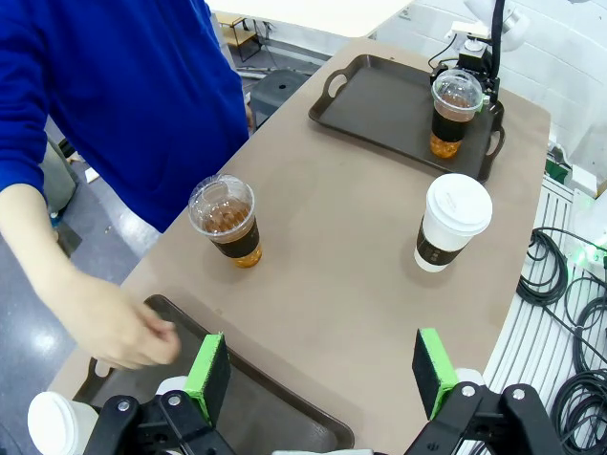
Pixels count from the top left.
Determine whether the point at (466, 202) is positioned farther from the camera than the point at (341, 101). no
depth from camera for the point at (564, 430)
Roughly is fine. 47 cm
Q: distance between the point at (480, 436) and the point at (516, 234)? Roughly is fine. 58 cm
